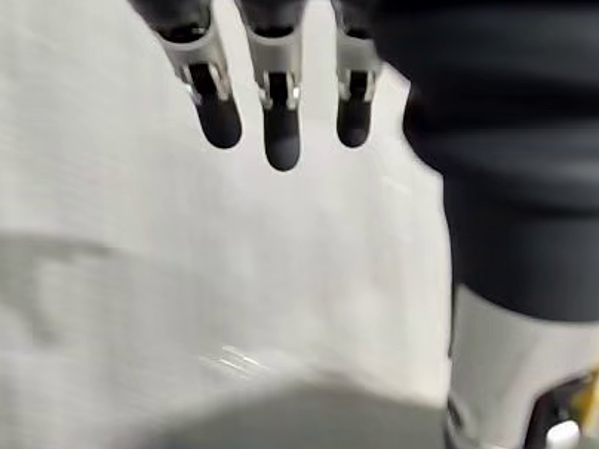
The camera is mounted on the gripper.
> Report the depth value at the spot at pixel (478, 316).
4.2 inches
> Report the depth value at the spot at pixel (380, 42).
2.4 inches
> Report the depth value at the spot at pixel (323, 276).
25.9 inches
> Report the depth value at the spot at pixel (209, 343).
21.7 inches
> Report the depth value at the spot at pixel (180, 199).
21.9 inches
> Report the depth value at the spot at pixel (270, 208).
24.6 inches
